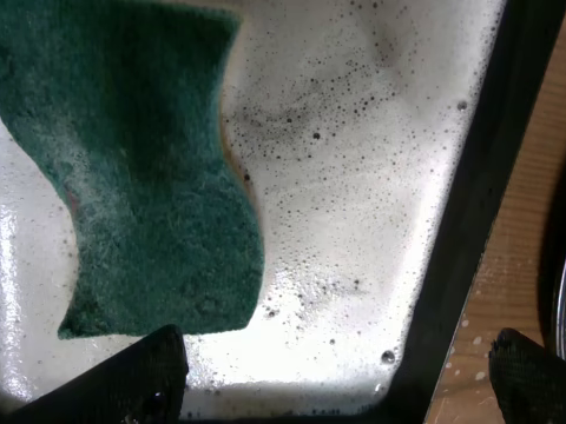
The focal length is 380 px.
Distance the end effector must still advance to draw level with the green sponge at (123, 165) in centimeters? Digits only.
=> 5.8
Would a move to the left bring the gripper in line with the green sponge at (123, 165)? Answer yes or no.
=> yes
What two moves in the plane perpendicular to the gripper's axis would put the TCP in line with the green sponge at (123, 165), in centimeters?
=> 7.6 left, then 2.8 up
